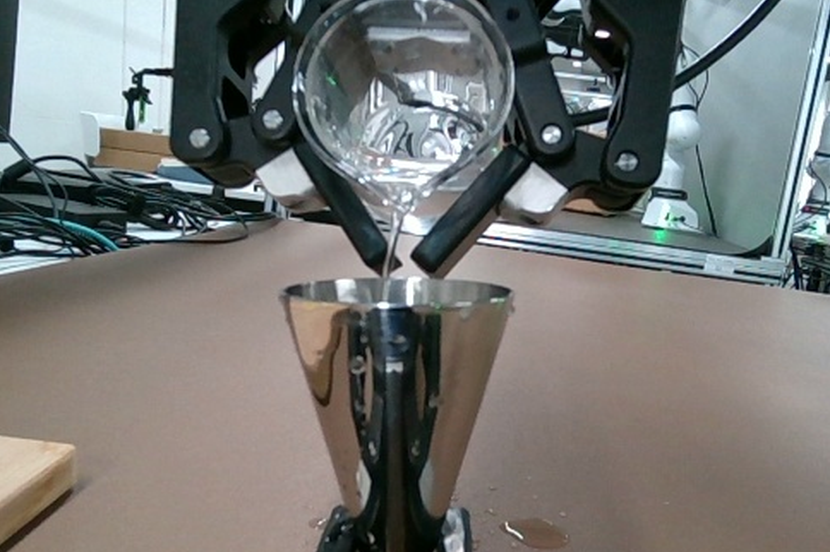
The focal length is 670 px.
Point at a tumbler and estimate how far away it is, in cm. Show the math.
Location: (395, 96)
Endpoints: (321, 159), (496, 26)
Span in pixels = √((496 - 321)² + (159 - 26)²) = 220 px
Real span ≈ 5.5 cm
Distance from the camera = focal length · real span / span in pixels = 670 · 5.5 / 220 = 16.8 cm
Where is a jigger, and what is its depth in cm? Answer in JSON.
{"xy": [395, 362], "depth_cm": 11.0}
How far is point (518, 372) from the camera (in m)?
0.520
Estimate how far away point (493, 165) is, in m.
0.186
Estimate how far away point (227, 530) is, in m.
0.265
